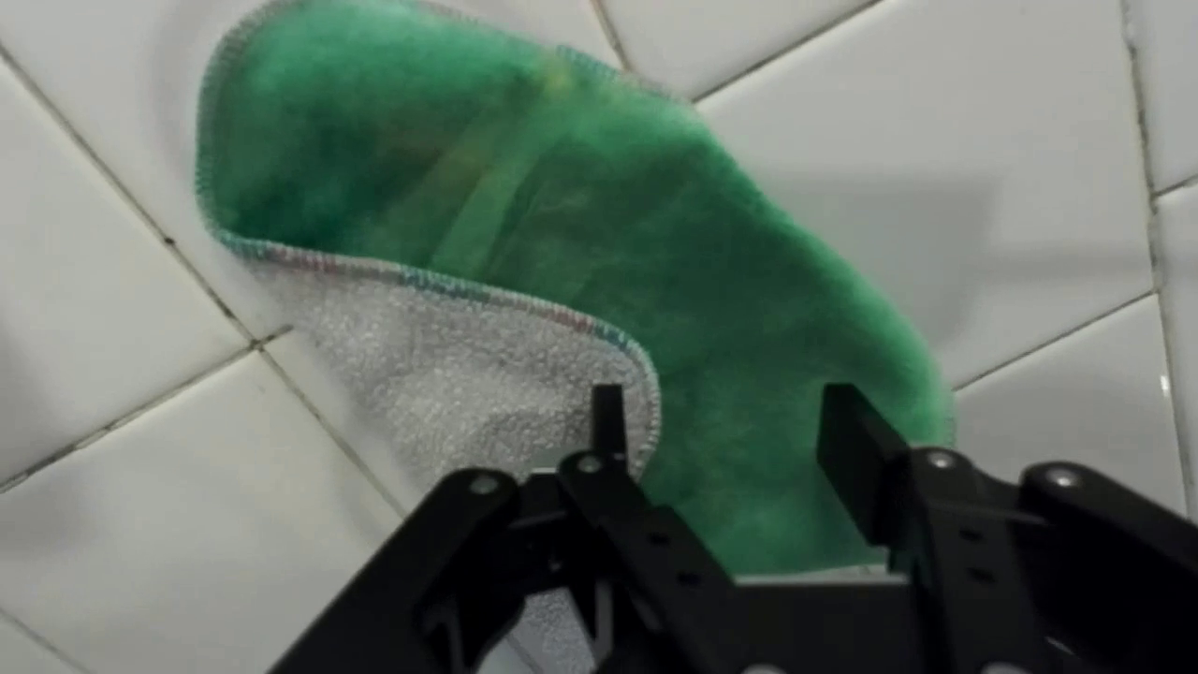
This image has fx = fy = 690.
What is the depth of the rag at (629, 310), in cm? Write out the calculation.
Real span ~ 19.4 cm
Endpoints: (195, 171), (951, 414)
Span in the image = sqrt((951 - 195)**2 + (414 - 171)**2) = 794 px
Distance from the camera = focal length * real span / span in the image = 690 * 19.4 / 794 = 16.9 cm
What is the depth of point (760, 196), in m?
0.162
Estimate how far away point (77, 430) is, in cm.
17.7
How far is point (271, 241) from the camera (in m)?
0.151
